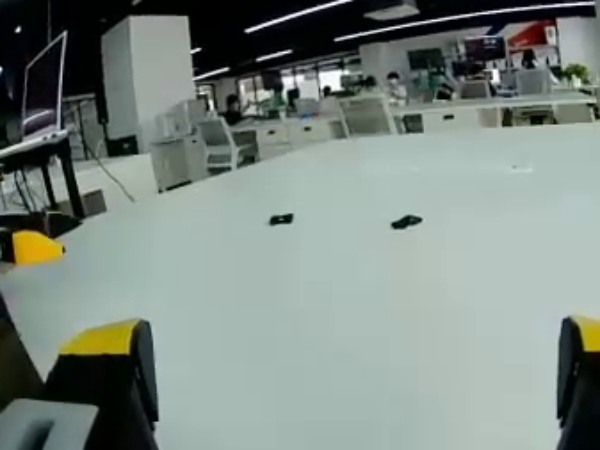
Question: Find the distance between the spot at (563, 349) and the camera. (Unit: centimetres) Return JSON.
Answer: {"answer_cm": 8.7}

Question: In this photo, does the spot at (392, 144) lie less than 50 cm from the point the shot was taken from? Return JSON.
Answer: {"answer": false}

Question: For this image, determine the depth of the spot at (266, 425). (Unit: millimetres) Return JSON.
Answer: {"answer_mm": 165}

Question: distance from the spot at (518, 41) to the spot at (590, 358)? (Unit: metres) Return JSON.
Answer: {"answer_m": 5.451}

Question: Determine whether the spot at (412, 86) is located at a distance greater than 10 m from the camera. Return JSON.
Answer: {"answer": false}

